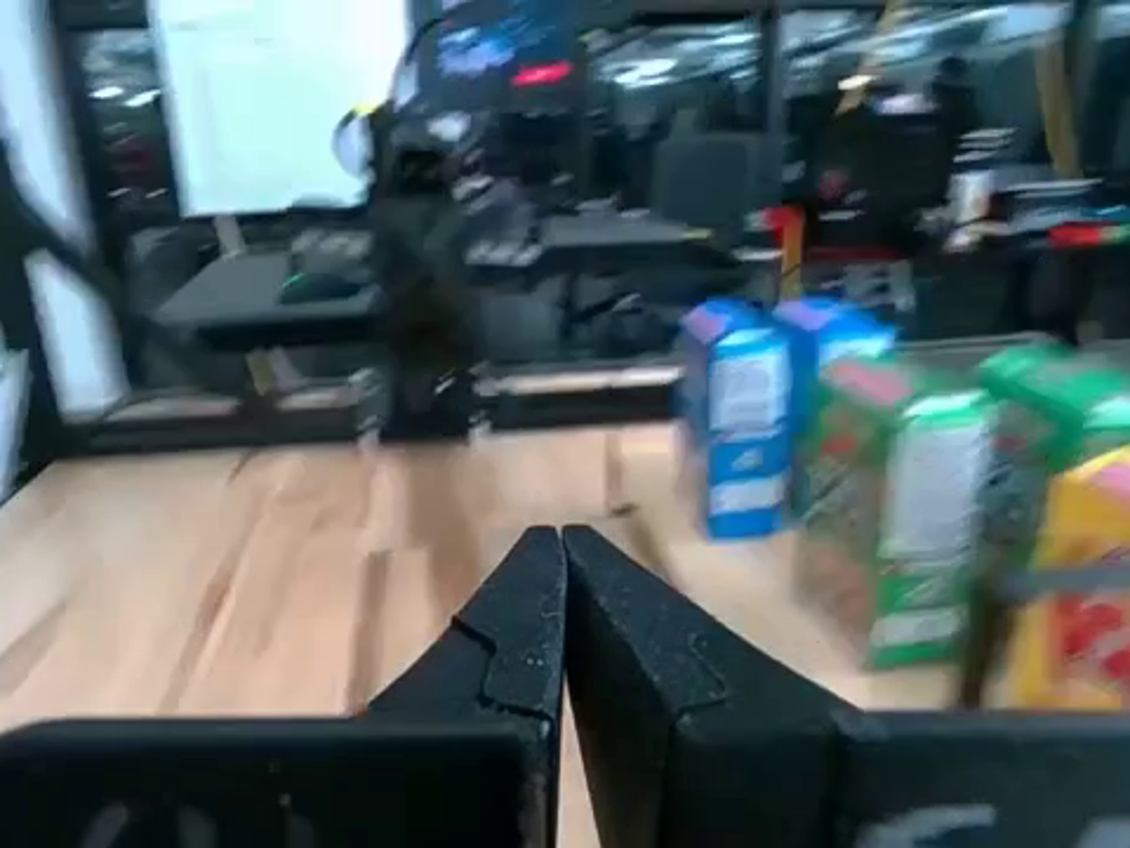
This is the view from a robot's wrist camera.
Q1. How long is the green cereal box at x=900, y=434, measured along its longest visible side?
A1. 0.131 m

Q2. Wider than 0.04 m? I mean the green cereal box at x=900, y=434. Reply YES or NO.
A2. YES

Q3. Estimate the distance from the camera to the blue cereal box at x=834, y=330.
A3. 0.434 m

